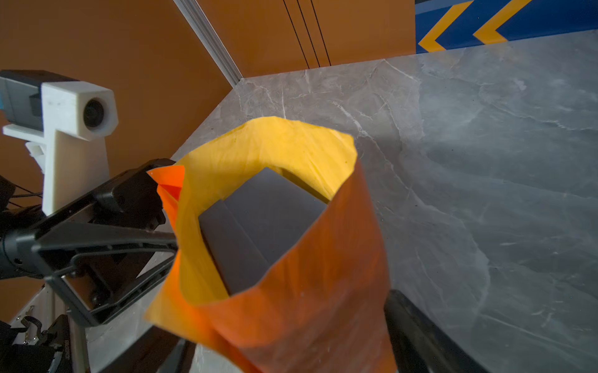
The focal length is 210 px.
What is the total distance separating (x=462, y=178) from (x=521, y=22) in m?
0.281

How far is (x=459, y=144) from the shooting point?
0.869 ft

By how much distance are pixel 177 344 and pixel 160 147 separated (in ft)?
2.324

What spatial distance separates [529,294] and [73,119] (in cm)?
35.0

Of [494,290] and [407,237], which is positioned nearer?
[494,290]

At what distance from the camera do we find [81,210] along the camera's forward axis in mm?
151

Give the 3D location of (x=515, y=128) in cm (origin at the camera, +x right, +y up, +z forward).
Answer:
(24.7, 6.3, 24.8)

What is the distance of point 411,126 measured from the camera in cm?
30.9

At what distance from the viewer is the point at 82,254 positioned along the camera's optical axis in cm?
11.8

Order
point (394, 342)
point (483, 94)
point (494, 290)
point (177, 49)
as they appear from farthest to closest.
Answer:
point (177, 49) > point (483, 94) > point (494, 290) > point (394, 342)

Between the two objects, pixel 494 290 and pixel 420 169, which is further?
pixel 420 169

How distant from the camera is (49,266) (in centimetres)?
11.3

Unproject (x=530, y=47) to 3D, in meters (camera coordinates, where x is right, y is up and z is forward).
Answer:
(0.321, 0.181, 0.298)

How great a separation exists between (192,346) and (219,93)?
805mm

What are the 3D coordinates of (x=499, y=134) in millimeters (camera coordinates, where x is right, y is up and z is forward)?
(232, 57, 251)

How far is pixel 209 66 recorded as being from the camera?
708 millimetres

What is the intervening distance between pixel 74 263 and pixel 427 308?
26.1 centimetres

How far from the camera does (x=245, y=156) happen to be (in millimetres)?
188

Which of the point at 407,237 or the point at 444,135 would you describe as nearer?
the point at 407,237

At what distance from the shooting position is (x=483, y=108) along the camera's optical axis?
0.278 m

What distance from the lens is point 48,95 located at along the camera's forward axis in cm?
12.0

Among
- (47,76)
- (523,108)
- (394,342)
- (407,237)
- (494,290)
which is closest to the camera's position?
(394,342)

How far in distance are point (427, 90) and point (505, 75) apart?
89mm
